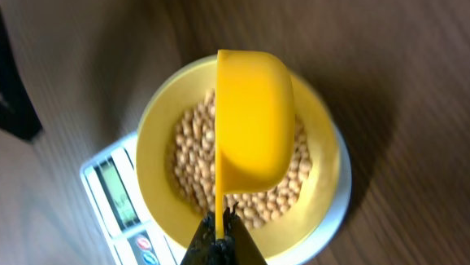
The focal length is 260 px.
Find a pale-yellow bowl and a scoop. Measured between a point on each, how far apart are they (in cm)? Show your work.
Pale-yellow bowl: at (180, 94), depth ~ 17.3 cm
Scoop: at (254, 90), depth ~ 9.5 cm
Gap in the image plane ~ 3.8 cm
Depth gap = 17.3 - 9.5 = 7.8 cm
Straight-line distance = sqrt(gap in the image plane**2 + depth gap**2) = sqrt(3.8**2 + 7.8**2) = 8.7 cm
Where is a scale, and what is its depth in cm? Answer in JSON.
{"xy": [147, 253], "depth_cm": 23.3}
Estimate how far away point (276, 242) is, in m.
0.162
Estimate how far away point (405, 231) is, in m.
0.203
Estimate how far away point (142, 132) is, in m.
0.167
